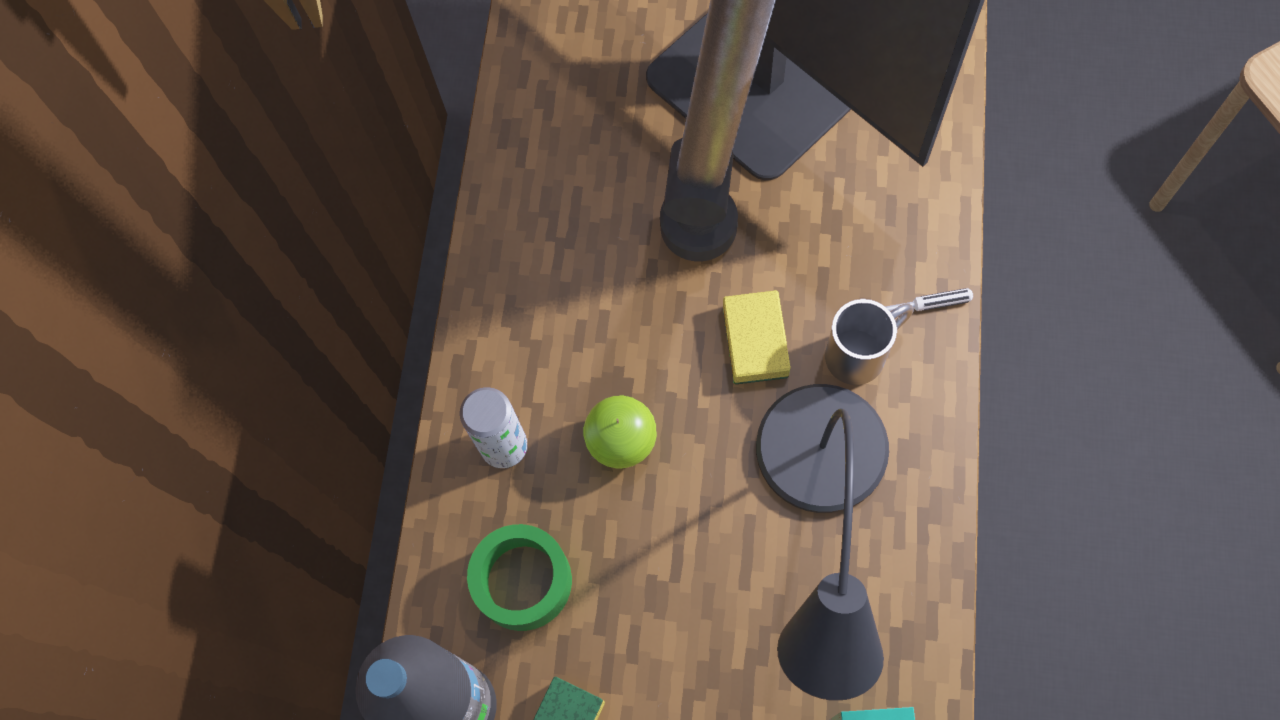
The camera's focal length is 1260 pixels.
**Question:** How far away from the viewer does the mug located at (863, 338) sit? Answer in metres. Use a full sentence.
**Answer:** The range from the camera to the mug located at (863, 338) is 1.43 metres.

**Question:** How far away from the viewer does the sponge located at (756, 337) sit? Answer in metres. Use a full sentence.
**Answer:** The range from the camera to the sponge located at (756, 337) is 1.40 metres.

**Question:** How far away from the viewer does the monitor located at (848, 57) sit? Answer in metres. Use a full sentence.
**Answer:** The range from the camera to the monitor located at (848, 57) is 1.31 metres.

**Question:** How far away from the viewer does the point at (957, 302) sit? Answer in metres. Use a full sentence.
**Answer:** The range from the camera to the point at (957, 302) is 1.43 metres.

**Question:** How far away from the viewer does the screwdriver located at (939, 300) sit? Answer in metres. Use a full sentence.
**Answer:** The range from the camera to the screwdriver located at (939, 300) is 1.43 metres.

